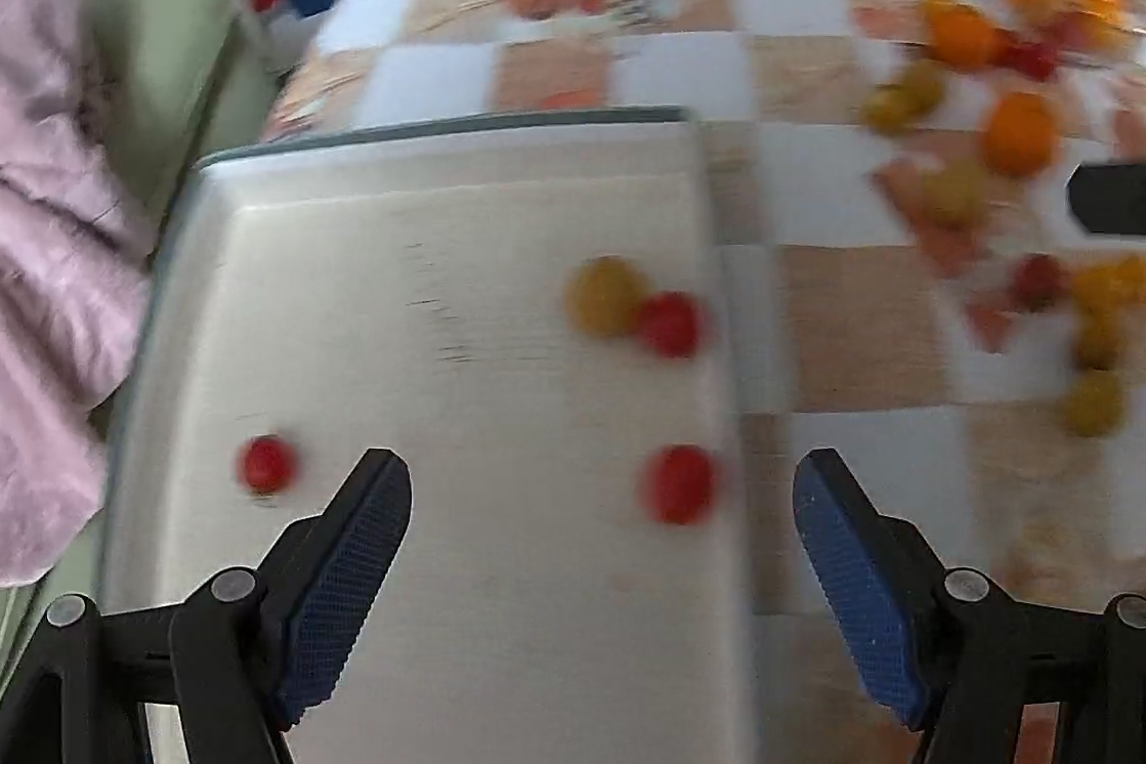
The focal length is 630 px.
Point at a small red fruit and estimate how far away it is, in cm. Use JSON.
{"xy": [678, 484], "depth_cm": 17.5}
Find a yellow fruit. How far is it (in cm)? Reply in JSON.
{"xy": [604, 295], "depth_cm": 20.2}
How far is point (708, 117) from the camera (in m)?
0.27
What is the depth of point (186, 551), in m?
0.18
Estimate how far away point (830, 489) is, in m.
0.10
